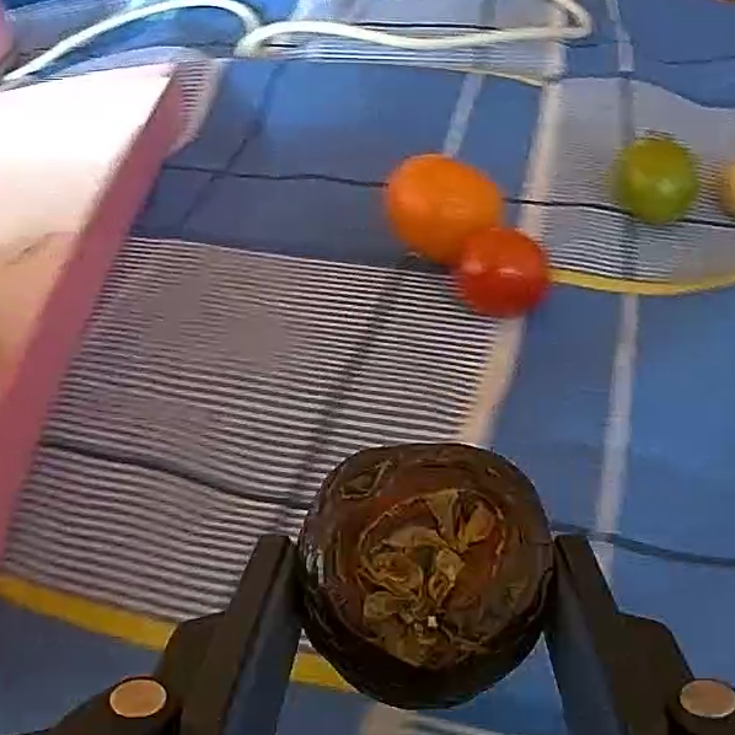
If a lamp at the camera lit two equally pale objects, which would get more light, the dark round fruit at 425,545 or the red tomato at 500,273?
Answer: the dark round fruit
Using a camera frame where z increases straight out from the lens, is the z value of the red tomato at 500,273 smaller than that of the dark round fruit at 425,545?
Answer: no
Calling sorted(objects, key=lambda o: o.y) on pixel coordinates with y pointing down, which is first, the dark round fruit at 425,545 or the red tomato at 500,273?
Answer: the red tomato
